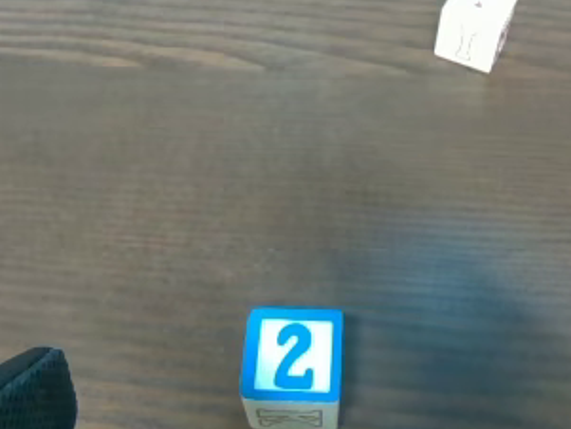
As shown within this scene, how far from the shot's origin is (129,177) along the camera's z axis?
0.898 feet

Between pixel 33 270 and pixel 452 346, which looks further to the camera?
pixel 33 270

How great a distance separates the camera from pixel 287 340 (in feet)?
0.636

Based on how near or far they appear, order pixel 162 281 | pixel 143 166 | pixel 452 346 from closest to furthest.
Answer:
pixel 452 346, pixel 162 281, pixel 143 166

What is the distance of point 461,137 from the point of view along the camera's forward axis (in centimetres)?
27.7

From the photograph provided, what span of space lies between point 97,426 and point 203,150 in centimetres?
12.0

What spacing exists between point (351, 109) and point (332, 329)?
131mm

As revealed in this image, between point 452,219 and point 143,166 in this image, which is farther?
point 143,166

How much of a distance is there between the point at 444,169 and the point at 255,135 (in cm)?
8.7

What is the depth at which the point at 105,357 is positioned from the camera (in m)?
0.228

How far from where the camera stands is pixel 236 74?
0.307m

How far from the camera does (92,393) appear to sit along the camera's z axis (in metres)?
0.221

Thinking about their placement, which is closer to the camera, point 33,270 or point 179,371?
point 179,371

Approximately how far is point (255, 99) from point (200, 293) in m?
0.103

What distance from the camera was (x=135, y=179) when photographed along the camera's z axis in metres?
0.273

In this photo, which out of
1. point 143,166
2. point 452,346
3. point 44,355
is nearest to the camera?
point 44,355

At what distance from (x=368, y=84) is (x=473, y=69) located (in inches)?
2.17

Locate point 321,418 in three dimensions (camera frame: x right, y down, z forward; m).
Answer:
(0.012, 0.063, 0.196)

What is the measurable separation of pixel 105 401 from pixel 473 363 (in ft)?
0.417

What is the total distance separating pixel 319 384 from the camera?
18.6cm

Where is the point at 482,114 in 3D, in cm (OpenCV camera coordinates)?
(9.5, -4.8, 28.5)

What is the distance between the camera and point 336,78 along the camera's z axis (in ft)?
0.993

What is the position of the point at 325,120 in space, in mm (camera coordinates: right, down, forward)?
(19, -44, 287)
